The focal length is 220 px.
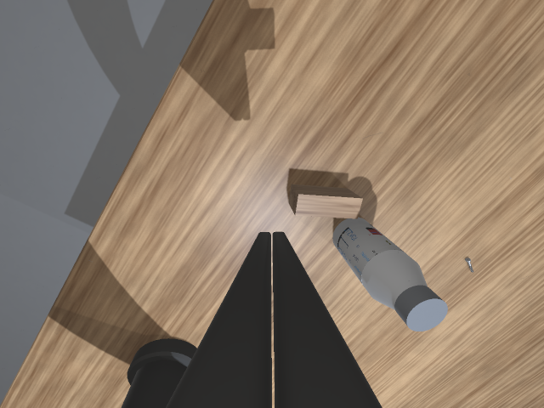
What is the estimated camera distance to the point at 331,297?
0.288m

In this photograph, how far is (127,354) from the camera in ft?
0.924

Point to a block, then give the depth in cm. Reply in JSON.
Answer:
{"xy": [324, 201], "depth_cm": 20.0}

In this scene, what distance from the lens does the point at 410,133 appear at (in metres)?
0.221

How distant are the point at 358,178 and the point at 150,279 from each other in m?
0.256

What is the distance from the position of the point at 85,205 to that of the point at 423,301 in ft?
4.591

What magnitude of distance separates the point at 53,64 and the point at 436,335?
4.835 ft

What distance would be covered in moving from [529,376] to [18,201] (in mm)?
1857

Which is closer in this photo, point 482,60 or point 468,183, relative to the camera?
point 482,60

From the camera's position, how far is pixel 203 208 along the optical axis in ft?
0.734

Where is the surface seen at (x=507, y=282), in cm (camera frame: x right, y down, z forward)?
(34.3, 11.5, 31.7)

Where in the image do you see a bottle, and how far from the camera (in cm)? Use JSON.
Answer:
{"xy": [388, 274], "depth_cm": 16.9}

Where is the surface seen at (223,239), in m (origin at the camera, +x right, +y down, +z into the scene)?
(-0.054, 0.039, 0.239)

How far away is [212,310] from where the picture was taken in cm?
27.2

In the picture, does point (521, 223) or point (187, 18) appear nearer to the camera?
point (521, 223)

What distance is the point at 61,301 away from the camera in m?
0.243

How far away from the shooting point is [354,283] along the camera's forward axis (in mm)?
283

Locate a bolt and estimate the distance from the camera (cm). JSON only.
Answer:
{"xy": [469, 263], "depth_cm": 28.9}

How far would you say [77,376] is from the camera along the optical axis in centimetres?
28.6

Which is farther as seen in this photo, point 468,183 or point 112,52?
point 112,52
